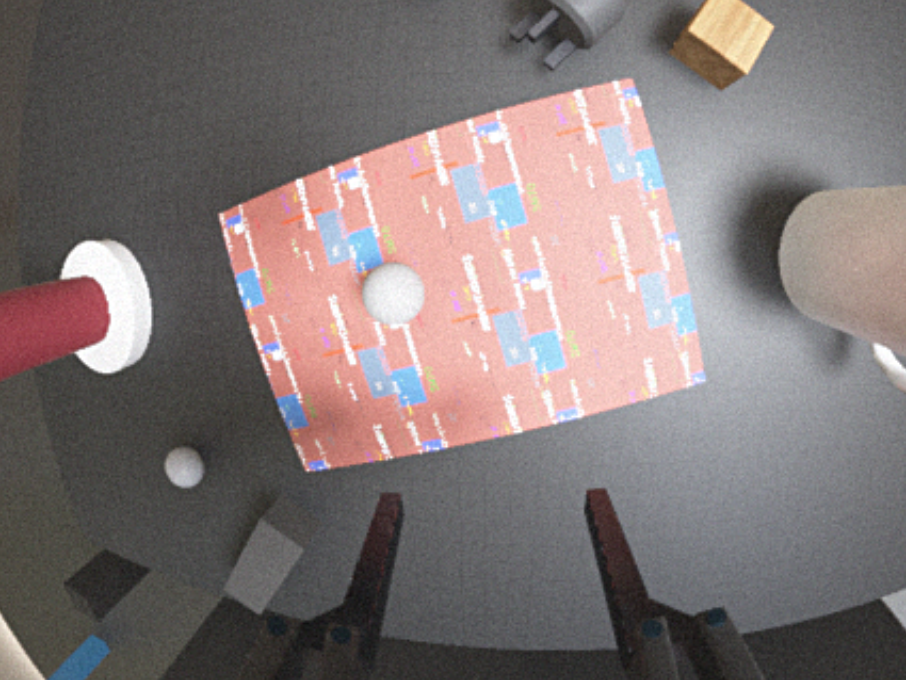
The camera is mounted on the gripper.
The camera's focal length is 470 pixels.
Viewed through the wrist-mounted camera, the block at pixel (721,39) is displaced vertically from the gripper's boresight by 16cm up.
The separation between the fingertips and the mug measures 16cm.
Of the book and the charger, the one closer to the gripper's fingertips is the book.
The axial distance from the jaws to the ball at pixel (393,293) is 7cm.
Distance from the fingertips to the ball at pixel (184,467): 23cm.
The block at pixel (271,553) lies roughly 20cm from the fingertips.
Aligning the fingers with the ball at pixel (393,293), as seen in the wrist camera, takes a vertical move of 4cm up.
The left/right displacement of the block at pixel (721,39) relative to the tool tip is 10cm right.
